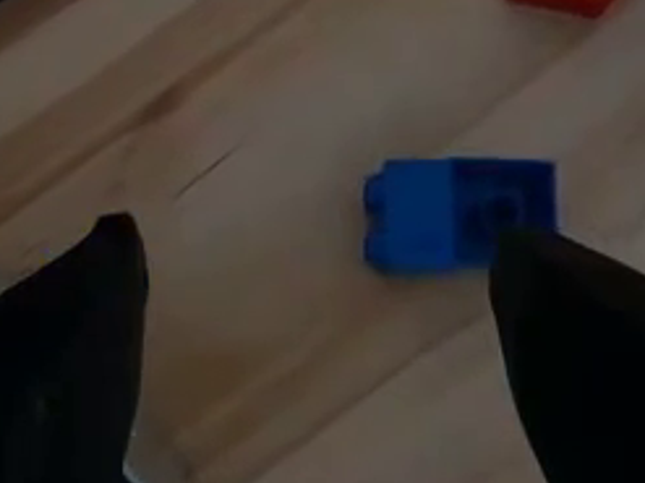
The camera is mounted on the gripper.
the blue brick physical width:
3.2 centimetres.
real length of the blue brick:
5.5 centimetres.
